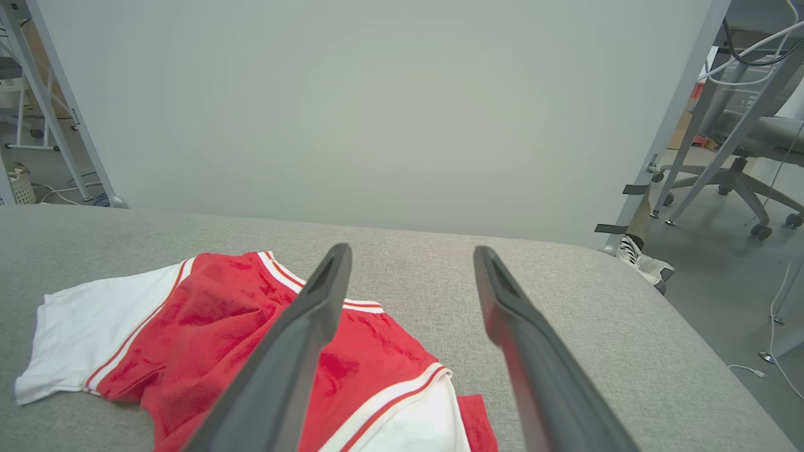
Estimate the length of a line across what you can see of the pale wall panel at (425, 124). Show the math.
Real span ≈ 116.5 cm
Edge pixels: (86, 124), (659, 124)
Span in the image = 659 - 86 = 573 px
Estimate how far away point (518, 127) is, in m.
0.562
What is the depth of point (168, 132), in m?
0.644
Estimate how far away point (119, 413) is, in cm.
20.5
